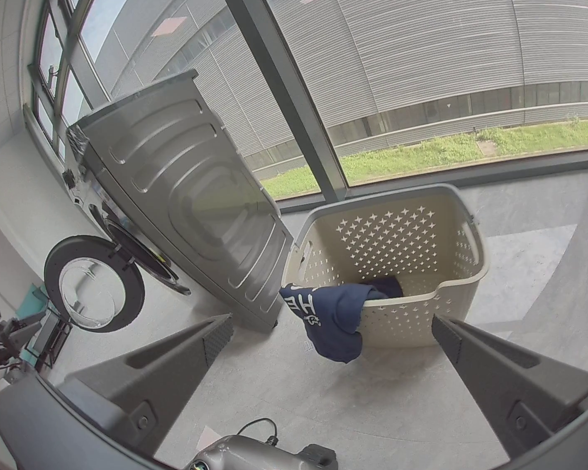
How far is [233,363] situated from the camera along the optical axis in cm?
76.3

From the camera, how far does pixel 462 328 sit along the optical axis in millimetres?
75

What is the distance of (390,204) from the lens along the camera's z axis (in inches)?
18.51

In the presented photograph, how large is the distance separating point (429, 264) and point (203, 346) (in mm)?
657

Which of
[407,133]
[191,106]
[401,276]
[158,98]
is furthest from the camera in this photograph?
[407,133]

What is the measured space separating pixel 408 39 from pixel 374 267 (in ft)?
2.642

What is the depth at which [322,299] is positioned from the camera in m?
0.360

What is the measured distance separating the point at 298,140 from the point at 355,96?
30.1 centimetres

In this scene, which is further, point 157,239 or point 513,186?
point 513,186

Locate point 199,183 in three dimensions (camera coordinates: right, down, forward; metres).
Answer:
(-0.261, -0.133, 0.563)

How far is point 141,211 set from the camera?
0.444 metres

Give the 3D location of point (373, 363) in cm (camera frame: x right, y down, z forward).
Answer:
(20.8, 36.6, 53.8)

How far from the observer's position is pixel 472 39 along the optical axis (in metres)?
0.385

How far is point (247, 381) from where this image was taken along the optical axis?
683 mm

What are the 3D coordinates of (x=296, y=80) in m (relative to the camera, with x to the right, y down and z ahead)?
(-0.008, -0.617, 0.736)

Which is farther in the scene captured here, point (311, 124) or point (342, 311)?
point (311, 124)

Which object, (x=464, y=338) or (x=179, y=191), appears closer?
(x=464, y=338)

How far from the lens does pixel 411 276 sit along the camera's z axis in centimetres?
62.8

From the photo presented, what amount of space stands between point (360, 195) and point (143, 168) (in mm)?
892

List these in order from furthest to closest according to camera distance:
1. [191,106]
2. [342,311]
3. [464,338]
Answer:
[191,106] → [342,311] → [464,338]

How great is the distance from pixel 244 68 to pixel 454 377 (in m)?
1.330

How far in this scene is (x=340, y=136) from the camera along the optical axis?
901 mm

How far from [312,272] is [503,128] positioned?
0.956 metres
